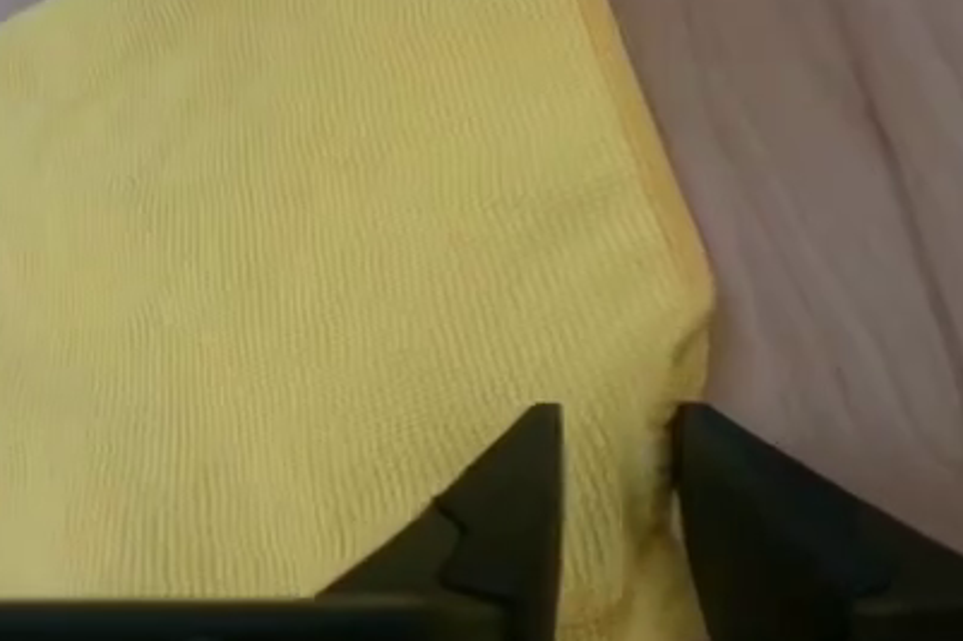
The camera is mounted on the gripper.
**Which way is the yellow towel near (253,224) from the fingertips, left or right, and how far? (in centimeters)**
7.6 left

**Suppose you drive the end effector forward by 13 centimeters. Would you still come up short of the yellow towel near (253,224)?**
No.

